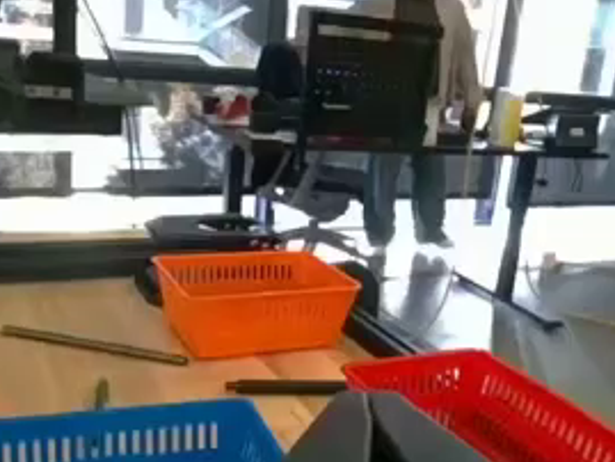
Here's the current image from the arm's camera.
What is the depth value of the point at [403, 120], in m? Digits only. 2.61
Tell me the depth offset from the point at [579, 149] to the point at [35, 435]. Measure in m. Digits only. -2.78
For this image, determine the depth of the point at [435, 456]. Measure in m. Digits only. 0.08
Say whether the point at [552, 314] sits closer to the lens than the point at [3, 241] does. no
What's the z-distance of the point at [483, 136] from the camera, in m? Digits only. 3.06
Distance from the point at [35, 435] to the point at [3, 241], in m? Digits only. 0.43
